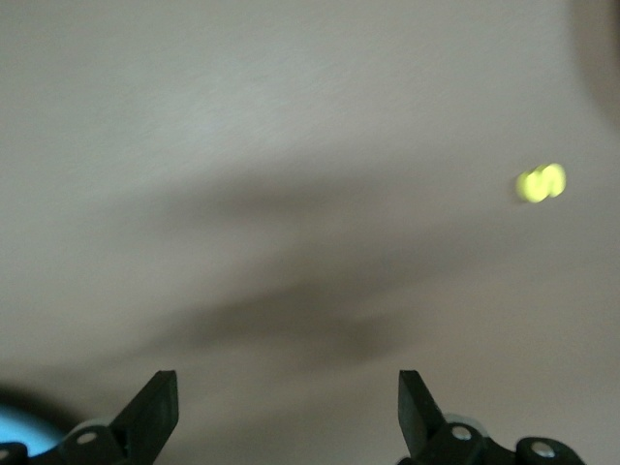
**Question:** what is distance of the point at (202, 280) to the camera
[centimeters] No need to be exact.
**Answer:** 22

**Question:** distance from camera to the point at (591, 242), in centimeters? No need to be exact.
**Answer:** 25

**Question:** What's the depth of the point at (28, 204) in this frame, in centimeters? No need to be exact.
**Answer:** 20

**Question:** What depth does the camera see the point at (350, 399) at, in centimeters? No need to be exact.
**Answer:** 25

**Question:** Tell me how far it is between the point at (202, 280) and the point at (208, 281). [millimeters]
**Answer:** 3

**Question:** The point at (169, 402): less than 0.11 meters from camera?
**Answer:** No.

